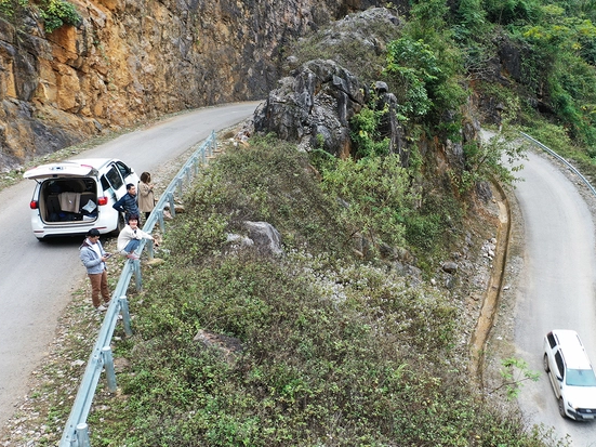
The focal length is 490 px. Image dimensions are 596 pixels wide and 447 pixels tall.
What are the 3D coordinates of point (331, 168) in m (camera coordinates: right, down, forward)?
(1.16, -1.89, 16.85)

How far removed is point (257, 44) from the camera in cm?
3688

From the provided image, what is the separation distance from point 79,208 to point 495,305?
14269 millimetres

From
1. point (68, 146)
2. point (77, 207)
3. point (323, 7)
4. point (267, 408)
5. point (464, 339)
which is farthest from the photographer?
point (323, 7)

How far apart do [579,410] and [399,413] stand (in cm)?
811

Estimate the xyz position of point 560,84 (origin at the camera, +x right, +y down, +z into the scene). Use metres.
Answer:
(22.53, -11.88, 40.98)

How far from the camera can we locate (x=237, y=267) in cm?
952

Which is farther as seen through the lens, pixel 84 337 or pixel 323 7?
pixel 323 7

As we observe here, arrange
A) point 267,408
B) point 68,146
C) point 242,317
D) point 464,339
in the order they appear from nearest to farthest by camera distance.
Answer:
point 267,408, point 242,317, point 464,339, point 68,146

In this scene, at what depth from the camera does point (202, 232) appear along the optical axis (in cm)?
1077

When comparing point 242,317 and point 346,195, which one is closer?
point 242,317

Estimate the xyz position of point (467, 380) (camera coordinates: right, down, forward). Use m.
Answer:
(3.71, 3.42, 10.54)

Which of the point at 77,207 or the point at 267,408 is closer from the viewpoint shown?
the point at 267,408

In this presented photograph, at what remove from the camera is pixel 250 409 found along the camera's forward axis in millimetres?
6735

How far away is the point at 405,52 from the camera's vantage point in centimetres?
2152

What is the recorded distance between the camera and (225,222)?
11133 millimetres

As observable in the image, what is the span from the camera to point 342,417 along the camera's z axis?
7.22 meters

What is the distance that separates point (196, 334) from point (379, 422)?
3.11 meters

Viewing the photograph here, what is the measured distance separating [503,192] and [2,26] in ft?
80.2

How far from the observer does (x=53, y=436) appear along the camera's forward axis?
619 cm

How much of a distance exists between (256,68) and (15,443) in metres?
34.2

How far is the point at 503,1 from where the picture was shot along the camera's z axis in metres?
42.3

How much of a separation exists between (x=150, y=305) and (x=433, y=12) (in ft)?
70.5
